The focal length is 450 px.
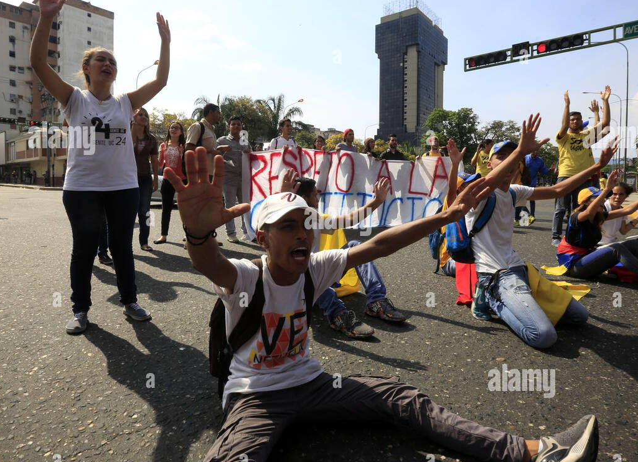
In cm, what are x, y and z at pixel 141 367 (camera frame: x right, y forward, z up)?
(-115, 293, -89)

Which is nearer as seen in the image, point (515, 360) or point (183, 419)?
point (183, 419)

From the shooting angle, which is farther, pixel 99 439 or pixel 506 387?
pixel 506 387

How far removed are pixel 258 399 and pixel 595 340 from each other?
282cm

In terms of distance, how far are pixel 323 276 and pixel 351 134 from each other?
881cm

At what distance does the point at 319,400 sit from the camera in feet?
7.04

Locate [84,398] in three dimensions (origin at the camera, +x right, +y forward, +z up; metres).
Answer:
(-1.31, 2.53, -0.94)

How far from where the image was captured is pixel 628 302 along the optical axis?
4391mm

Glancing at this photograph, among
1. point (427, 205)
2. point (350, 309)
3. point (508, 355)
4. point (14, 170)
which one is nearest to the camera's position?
point (508, 355)

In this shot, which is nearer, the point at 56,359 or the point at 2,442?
the point at 2,442

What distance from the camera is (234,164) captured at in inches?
320

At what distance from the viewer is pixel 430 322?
3869mm

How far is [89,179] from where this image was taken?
3.48 meters

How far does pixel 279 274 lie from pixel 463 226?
8.27 ft

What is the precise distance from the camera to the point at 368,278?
4.11m

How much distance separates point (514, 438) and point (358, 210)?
1967 millimetres

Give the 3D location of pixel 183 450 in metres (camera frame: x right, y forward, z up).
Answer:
(-0.62, 2.05, -1.01)

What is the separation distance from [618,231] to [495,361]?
14.0ft

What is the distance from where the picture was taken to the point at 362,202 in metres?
8.41

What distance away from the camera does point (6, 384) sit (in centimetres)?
270

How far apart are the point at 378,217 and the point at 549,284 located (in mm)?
4979

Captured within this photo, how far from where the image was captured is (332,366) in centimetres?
296

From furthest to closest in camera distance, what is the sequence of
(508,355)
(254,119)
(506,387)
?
(254,119), (508,355), (506,387)
